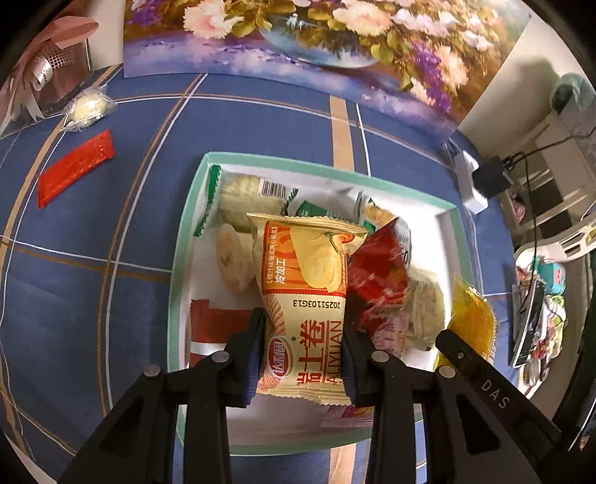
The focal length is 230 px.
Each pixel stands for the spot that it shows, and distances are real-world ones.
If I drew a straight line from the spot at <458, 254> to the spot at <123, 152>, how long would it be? Looks like 0.409 m.
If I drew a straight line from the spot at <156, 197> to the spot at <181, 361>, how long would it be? Looks like 0.144 m.
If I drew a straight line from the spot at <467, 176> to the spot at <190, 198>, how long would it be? Looks like 0.403 m.
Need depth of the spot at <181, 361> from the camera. It's about 0.134 m away.
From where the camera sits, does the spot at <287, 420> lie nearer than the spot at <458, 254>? Yes.
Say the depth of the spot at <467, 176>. That's 0.291 m.
